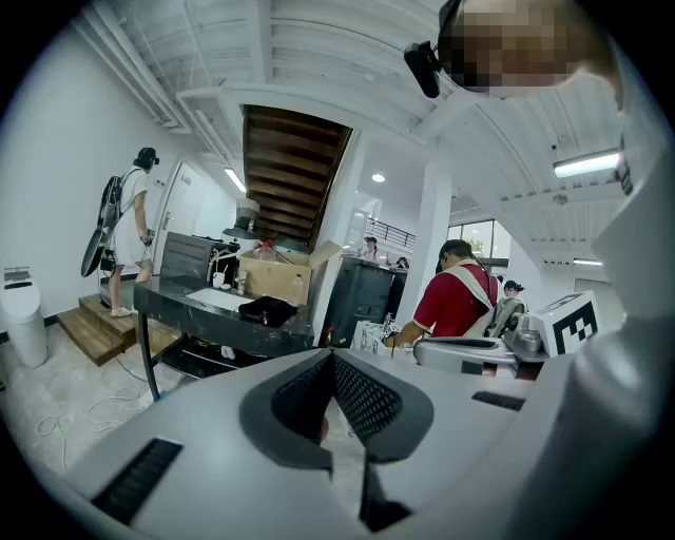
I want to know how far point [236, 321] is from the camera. About 0.621 m
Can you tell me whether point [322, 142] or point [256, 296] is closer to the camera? Point [256, 296]
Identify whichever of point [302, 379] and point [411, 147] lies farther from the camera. Point [411, 147]
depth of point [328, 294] About 1.426 m
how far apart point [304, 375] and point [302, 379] About 0.002 m
